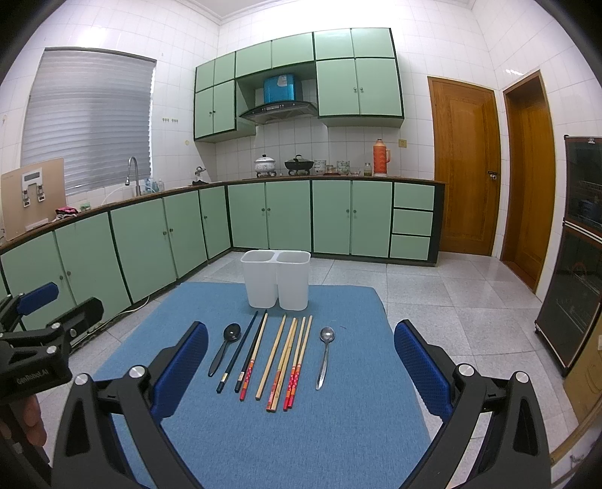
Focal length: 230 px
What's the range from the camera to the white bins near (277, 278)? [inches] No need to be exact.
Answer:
20 in
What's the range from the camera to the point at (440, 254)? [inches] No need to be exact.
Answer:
86 in
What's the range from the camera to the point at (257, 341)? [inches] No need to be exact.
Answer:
16 in
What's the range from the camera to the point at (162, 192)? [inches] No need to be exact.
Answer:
59 in
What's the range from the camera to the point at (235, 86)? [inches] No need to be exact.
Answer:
77 in
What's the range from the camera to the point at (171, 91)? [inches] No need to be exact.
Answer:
70 in
